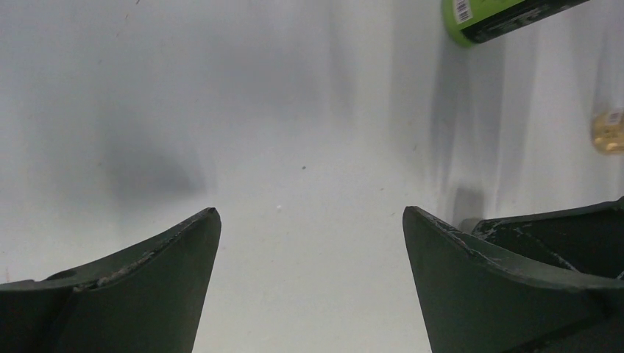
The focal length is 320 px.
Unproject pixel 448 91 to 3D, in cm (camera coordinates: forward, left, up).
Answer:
(24.3, -10.3, 6.6)

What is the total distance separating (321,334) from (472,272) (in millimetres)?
136

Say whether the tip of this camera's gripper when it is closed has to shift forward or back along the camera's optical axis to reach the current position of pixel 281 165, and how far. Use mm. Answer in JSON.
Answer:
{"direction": "forward", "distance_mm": 32}

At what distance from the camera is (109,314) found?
0.232ft

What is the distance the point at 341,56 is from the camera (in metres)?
0.20

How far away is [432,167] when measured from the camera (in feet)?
0.77

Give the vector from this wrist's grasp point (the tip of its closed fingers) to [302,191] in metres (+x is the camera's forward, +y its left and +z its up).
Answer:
(0.038, 0.005, 0.010)

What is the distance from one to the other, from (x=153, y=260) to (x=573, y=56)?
419mm

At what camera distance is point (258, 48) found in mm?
175

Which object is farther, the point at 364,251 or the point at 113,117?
the point at 364,251

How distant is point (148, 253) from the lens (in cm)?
9.2

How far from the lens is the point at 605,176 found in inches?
14.07

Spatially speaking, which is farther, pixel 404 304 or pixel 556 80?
pixel 556 80

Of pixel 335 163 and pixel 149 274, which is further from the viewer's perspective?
pixel 335 163

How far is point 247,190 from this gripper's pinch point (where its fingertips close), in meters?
0.04

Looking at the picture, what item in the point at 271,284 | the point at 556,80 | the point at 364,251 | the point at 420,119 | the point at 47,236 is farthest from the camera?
the point at 556,80

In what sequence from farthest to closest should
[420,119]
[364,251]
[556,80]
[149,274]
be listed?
1. [556,80]
2. [420,119]
3. [364,251]
4. [149,274]

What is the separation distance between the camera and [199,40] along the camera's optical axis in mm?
161

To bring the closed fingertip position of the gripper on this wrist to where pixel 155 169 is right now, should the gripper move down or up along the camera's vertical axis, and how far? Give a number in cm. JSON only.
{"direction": "up", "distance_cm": 2.3}

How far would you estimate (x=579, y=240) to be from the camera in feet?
0.54

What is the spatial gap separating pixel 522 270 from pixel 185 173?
144 millimetres

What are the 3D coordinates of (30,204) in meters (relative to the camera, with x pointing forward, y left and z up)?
(0.131, 0.119, -0.011)

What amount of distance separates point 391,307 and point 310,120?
0.14 meters

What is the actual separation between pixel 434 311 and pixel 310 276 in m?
0.09

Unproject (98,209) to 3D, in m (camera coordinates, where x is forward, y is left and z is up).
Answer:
(0.142, 0.097, -0.015)

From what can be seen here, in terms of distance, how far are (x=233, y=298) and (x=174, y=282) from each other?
74 mm

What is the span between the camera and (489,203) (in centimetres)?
26.6
